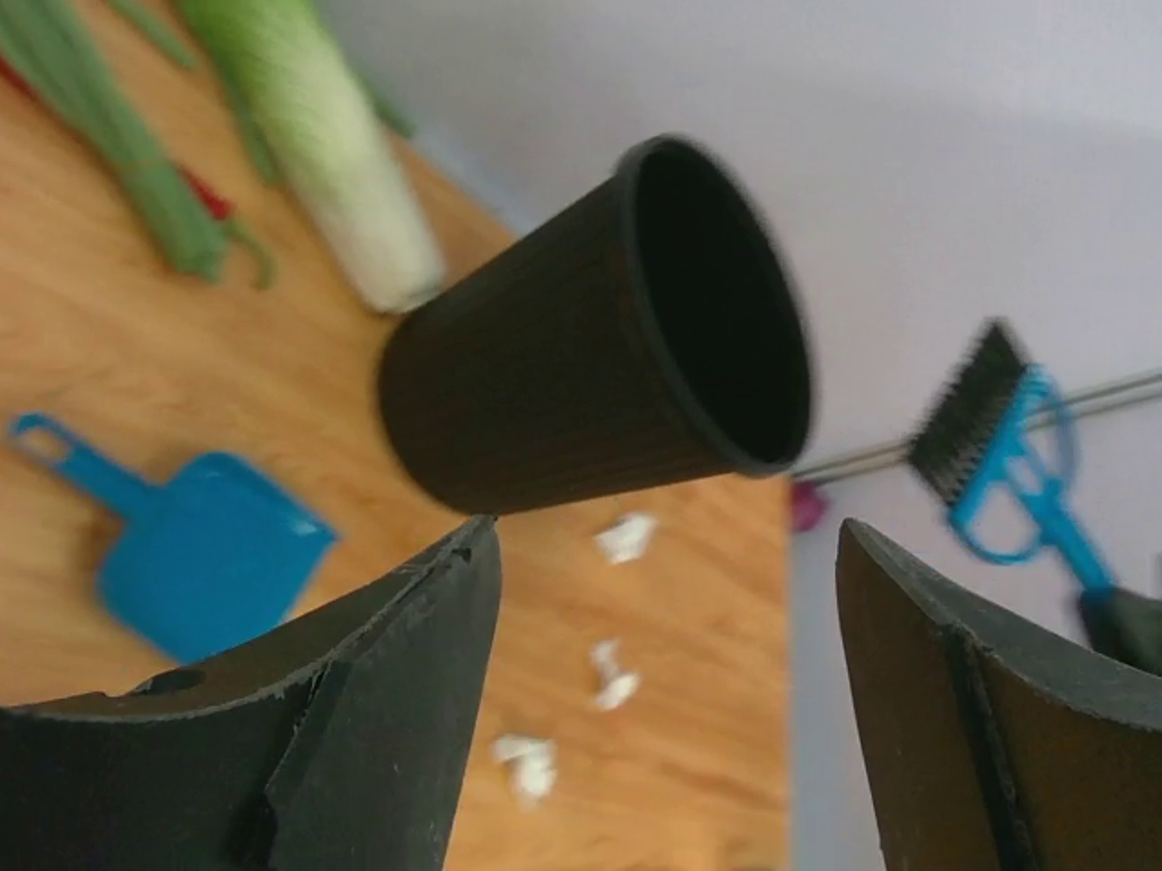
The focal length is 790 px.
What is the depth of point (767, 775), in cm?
91.0
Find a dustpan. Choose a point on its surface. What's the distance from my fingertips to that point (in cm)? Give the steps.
Where the fingertips would meet: at (666, 535), depth ~ 14.9 cm
Dustpan: at (207, 547), depth ~ 46.7 cm
Ahead = object depth - fingertip depth = 46.7 - 14.9 = 31.8 cm
Right of the fingertips ~ -27.8 cm
Down from the fingertips ~ 4.5 cm
Straight-line distance = sqrt(ahead**2 + right**2 + down**2) = sqrt(31.8**2 + (-27.8)**2 + 4.5**2) = 42.5 cm
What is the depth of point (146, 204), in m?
0.464
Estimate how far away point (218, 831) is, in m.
0.059
